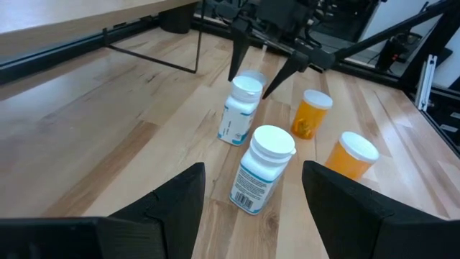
(1) If the gripper moves 20 cm in the direction it points, is it still short of the white cap at pixel [356, 144], or not? Answer yes or no.
Solution: no
(2) If the gripper moves 10 cm in the direction it points, is it still short of the white bottle at pixel [269, 154], or not? Answer yes or no.
Solution: no
(3) aim check on the white bottle at pixel [269, 154], tolerance 1.5 cm
Answer yes or no.
Solution: no
(4) Should the TCP slide left or right to align with the white cap at pixel [356, 144]?
Solution: Right!
